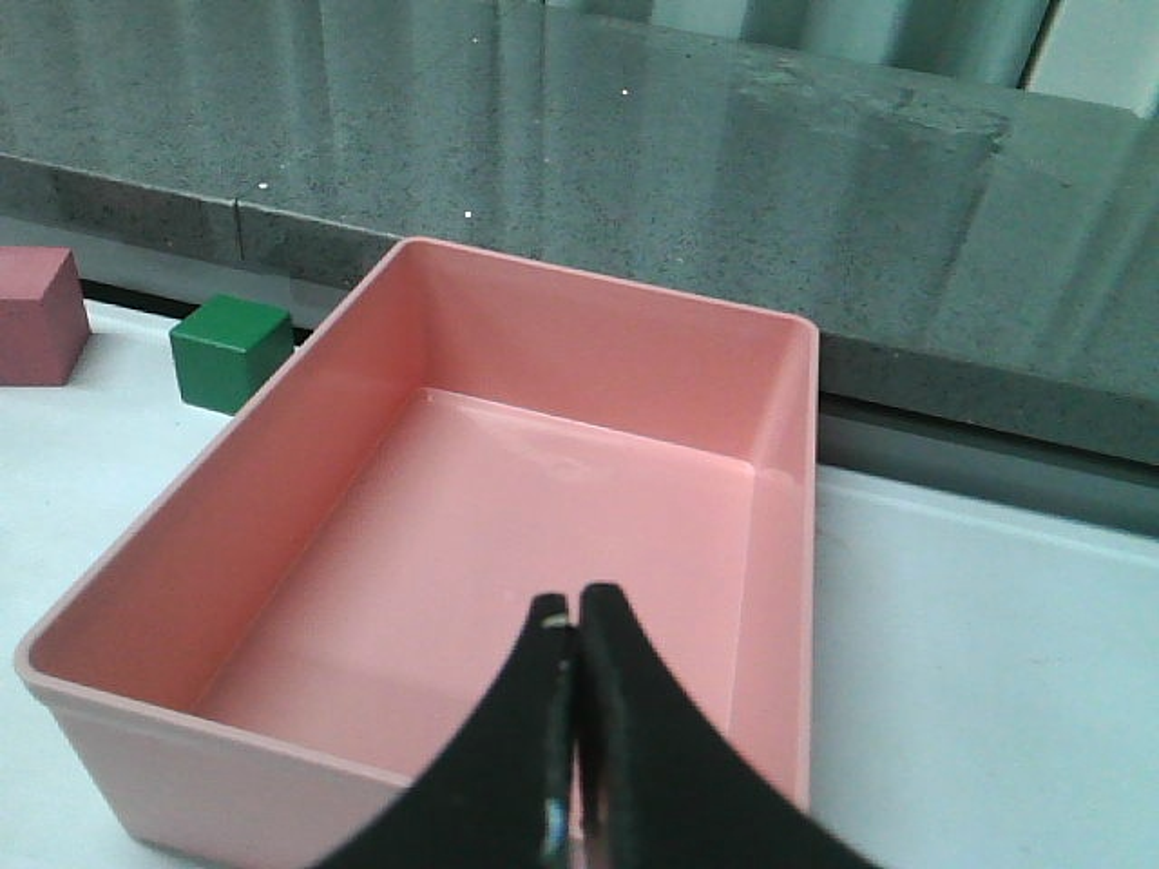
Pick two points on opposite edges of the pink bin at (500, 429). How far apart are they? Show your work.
Real span ≈ 25.3 cm
Edges: (113, 548), (810, 563)
Span in pixels = √((810 - 113)² + (563 - 548)²) = 697 px
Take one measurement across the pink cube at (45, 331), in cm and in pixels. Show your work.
Real span ≈ 7.8 cm
Edges: (45, 248), (45, 384)
Span in pixels = 384 - 248 = 136 px
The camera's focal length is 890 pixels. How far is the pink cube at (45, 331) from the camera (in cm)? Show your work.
Depth = focal length · real span / span in pixels = 890 · 7.8 / 136 = 51.0 cm
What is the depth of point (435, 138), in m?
0.663
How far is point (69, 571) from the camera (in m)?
0.423
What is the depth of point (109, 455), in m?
0.487
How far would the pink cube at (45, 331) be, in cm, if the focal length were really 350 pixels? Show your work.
Depth = focal length · real span / span in pixels = 350 · 7.8 / 136 = 20.1 cm
